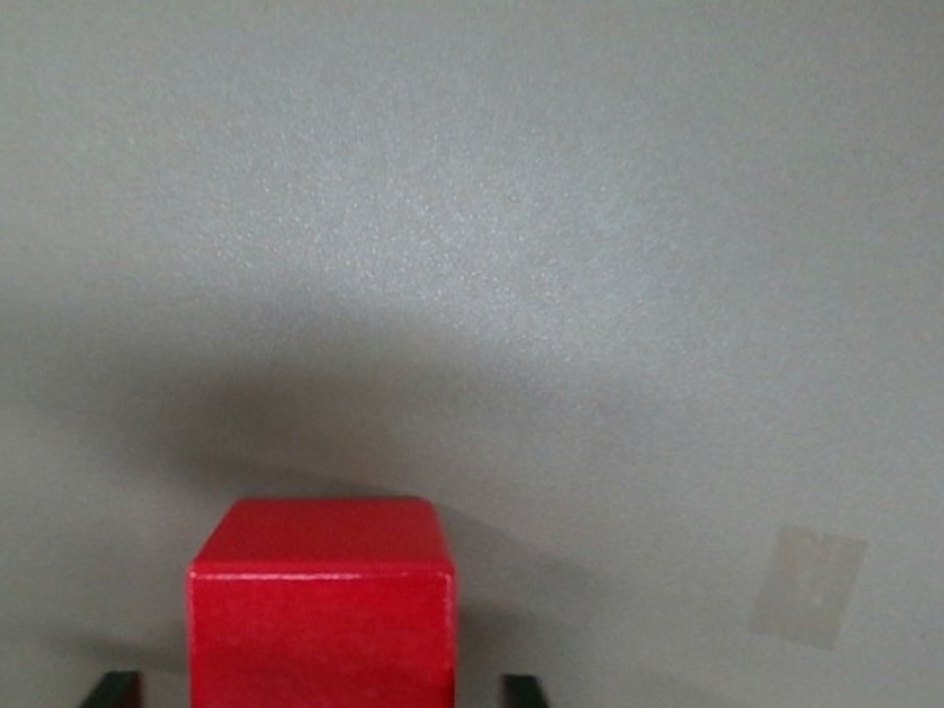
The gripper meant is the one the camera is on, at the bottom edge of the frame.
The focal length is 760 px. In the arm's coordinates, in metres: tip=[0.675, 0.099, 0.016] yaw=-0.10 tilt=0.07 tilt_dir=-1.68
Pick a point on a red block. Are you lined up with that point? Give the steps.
Red block: pixel (320, 654)
Going straight down, the gripper lands at: (321, 703)
Error right in the image ≈ 0.002 m
Error up in the image ≈ 0.021 m
Image right, in the arm's axes = (cos(yaw), sin(yaw)) = (cos(-0.10), sin(-0.10)) = (0.995, -0.100)
Image up, in the arm's axes = (-sin(yaw), cos(yaw)) = (0.100, 0.995)
Move = error right × image right + error up × image up = 0.002 × (0.995, -0.100) + 0.021 × (0.100, 0.995) = (0.004, 0.021) m
Target = tip + move = (0.675, 0.099) + (0.004, 0.021) = (0.679, 0.120) m
Length of the move = √(0.004² + 0.021²) = 0.021 m
Lined up (within 0.02 m)? 0.021 ≥ 0.02, so no
